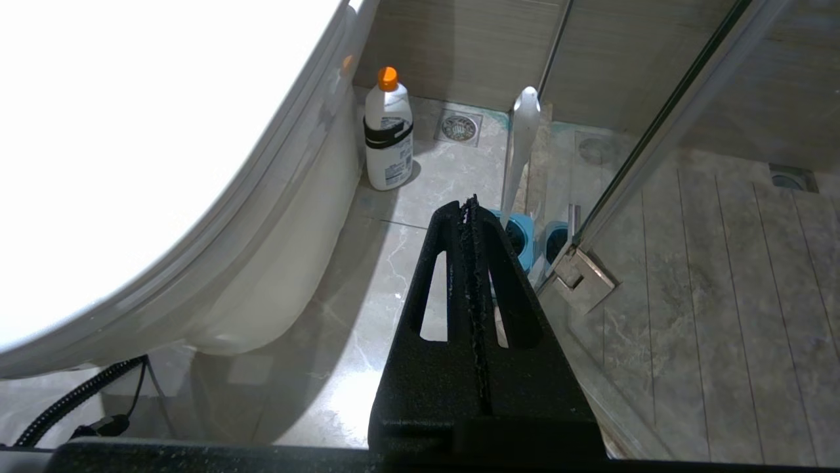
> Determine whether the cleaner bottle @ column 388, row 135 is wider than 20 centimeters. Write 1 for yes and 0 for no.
0
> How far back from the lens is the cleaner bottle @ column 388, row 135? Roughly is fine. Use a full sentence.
Along the camera's viewing axis, the cleaner bottle @ column 388, row 135 is 71 centimeters out.
